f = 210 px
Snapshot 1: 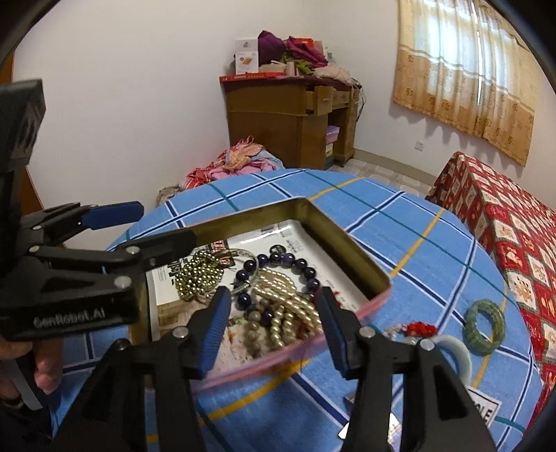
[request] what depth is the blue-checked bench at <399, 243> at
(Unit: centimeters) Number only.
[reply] 23.1
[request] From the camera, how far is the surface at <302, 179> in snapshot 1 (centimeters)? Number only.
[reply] 34.8
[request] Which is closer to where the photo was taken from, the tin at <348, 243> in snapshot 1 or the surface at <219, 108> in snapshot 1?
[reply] tin at <348, 243> in snapshot 1
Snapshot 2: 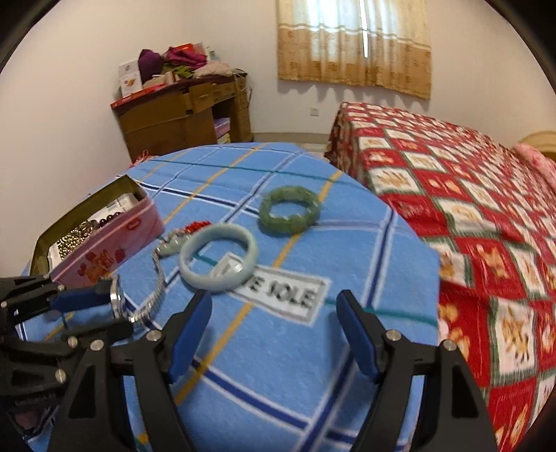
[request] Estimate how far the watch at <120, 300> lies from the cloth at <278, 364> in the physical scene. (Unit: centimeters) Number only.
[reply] 11.7
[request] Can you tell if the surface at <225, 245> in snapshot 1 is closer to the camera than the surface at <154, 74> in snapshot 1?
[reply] yes
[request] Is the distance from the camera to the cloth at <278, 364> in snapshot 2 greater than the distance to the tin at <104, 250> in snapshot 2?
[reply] no
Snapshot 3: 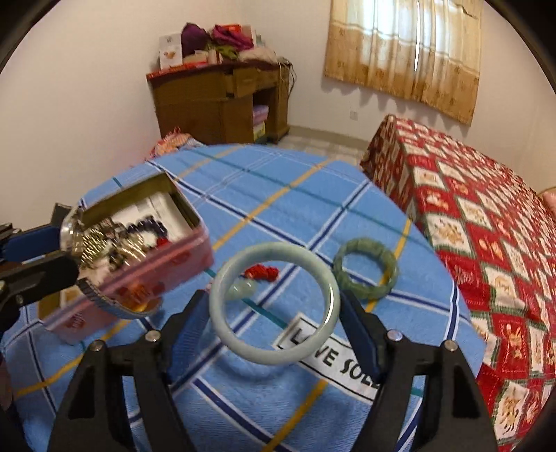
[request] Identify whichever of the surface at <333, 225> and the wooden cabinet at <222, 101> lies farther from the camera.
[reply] wooden cabinet at <222, 101>
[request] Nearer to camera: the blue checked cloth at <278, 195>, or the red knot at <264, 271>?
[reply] red knot
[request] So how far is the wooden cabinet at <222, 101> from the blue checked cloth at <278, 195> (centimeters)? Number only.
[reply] 98.4
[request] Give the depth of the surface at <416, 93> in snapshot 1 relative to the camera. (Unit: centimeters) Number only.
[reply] 120.4
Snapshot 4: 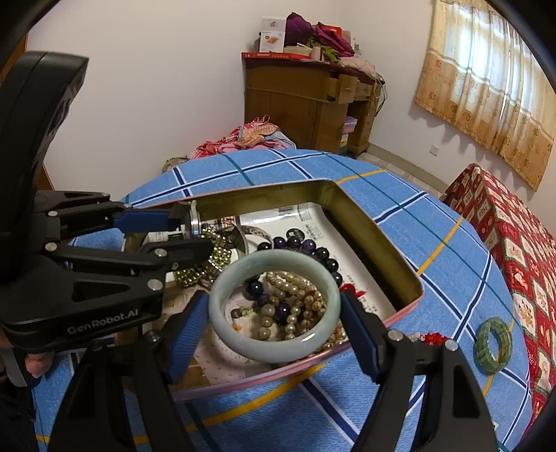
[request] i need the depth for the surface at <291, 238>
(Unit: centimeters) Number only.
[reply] 19.3
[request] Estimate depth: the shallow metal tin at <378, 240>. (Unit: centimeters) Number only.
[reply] 16.1
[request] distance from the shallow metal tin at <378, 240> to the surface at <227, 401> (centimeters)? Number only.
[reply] 16.5
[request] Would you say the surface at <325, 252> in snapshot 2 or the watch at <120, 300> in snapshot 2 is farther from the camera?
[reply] surface at <325, 252> in snapshot 2
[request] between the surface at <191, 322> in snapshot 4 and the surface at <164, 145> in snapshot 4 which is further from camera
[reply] surface at <164, 145> in snapshot 4
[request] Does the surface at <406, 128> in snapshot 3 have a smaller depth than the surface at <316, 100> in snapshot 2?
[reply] yes
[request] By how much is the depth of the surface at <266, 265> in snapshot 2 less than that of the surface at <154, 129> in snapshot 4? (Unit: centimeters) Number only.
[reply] 68.4
